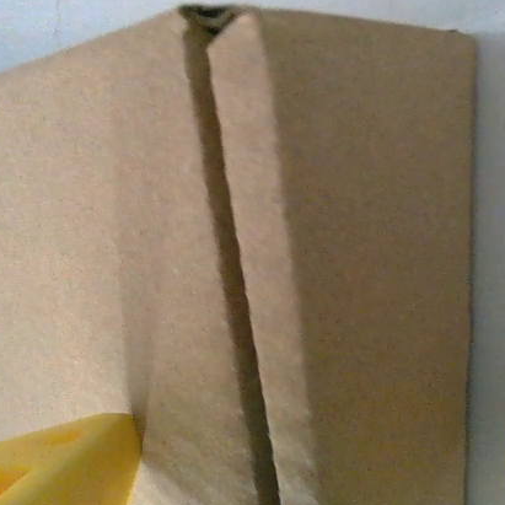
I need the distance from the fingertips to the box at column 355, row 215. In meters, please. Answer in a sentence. I estimate 0.051 m.
